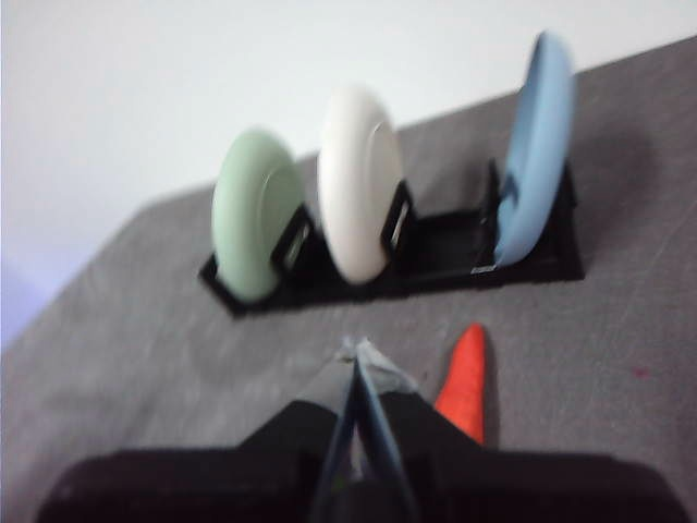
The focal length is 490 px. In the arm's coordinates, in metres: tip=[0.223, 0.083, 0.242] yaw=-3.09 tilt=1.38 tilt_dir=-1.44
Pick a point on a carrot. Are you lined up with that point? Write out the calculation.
Carrot: at (465, 379)
Where the gripper would land if it went straight down: below the picture
Gap right in the picture ≈ 0.009 m
Gap up in the picture ≈ 0.161 m
Picture right, in the arm's axes = (cos(yaw), sin(yaw)) = (cos(-3.09), sin(-3.09)) = (-0.999, -0.052)
Picture up, in the arm's axes = (-sin(yaw), cos(yaw)) = (0.052, -0.999)
Move = gap right × picture right + gap up × picture up = 0.009 × (-0.999, -0.052) + 0.161 × (0.052, -0.999) = (-0.001, -0.161) m
Target = tip + move = (0.223, 0.083) + (-0.001, -0.161) = (0.222, -0.078) m
Distance to move = √((-0.001)² + (-0.161)²) = 0.161 m
Lined up (within 0.02 m)? 0.161 ≥ 0.02, so no
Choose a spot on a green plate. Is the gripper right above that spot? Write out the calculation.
Green plate: at (253, 223)
Where the gripper would land if it went straight down: below the picture
Gap right in the picture ≈ -0.148 m
Gap up in the picture ≈ 0.331 m
Picture right, in the arm's axes = (cos(yaw), sin(yaw)) = (cos(-3.09), sin(-3.09)) = (-0.999, -0.052)
Picture up, in the arm's axes = (-sin(yaw), cos(yaw)) = (0.052, -0.999)
Move = gap right × picture right + gap up × picture up = -0.148 × (-0.999, -0.052) + 0.331 × (0.052, -0.999) = (0.165, -0.323) m
Target = tip + move = (0.223, 0.083) + (0.165, -0.323) = (0.388, -0.240) m
Distance to move = √(0.165² + (-0.323)²) = 0.363 m
Lined up (within 0.02 m)? 0.363 ≥ 0.02, so no
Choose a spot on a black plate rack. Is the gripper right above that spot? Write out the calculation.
Black plate rack: at (436, 256)
Where the gripper would land if it went straight down: below the picture
Gap right in the picture ≈ 0.010 m
Gap up in the picture ≈ 0.344 m
Picture right, in the arm's axes = (cos(yaw), sin(yaw)) = (cos(-3.09), sin(-3.09)) = (-0.999, -0.052)
Picture up, in the arm's axes = (-sin(yaw), cos(yaw)) = (0.052, -0.999)
Move = gap right × picture right + gap up × picture up = 0.010 × (-0.999, -0.052) + 0.344 × (0.052, -0.999) = (0.008, -0.344) m
Target = tip + move = (0.223, 0.083) + (0.008, -0.344) = (0.231, -0.261) m
Distance to move = √(0.008² + (-0.344)²) = 0.344 m
Lined up (within 0.02 m)? 0.344 ≥ 0.02, so no
